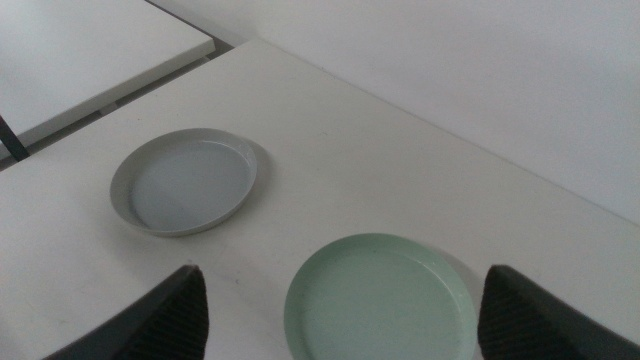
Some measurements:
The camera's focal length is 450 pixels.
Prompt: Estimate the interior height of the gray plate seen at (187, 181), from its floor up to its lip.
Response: 1.5 cm.

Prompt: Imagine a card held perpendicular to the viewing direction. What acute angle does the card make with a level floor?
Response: 43 deg.

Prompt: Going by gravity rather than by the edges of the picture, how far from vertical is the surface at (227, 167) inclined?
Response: 89 deg.

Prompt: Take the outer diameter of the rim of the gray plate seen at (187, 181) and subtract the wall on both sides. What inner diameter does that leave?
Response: 17.4 cm.

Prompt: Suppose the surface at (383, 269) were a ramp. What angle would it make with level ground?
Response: 1 deg.

